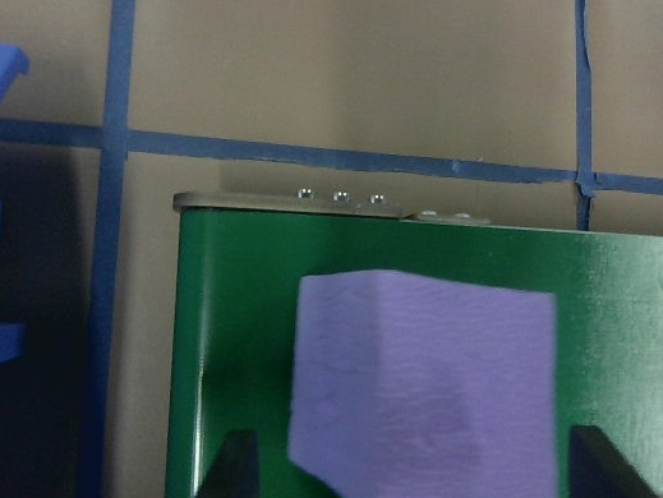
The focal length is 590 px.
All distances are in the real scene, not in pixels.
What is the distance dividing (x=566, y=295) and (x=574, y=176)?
103mm

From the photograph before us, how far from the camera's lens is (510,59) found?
0.313 m

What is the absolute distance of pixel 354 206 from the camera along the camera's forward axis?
226 mm

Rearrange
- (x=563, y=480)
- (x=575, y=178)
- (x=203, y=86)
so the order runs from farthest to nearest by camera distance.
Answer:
(x=575, y=178)
(x=203, y=86)
(x=563, y=480)

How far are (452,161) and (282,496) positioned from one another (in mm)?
180

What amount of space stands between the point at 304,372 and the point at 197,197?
0.241 ft

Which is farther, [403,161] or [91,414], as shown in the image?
[403,161]

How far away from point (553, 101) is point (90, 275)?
0.820 feet

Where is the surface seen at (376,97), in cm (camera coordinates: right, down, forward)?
(2.2, -7.6, 29.5)

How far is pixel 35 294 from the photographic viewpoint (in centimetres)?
25.6

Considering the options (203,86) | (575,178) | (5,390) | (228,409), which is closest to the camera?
(228,409)

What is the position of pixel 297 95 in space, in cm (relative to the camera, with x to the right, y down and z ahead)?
(-1.7, -7.5, 28.6)

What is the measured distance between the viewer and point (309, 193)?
27.6 cm

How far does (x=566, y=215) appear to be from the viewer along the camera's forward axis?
0.313 meters

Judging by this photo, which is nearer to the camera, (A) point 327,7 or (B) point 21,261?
(B) point 21,261

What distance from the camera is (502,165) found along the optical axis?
307mm

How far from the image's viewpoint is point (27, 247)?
10.10 inches

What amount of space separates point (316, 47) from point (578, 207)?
0.163 metres

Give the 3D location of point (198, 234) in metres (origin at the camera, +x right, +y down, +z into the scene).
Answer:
(-0.047, -0.005, 0.212)

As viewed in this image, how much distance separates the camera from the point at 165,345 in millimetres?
264

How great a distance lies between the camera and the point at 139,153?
269mm

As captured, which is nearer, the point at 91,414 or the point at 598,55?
the point at 91,414

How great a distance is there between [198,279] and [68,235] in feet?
0.275
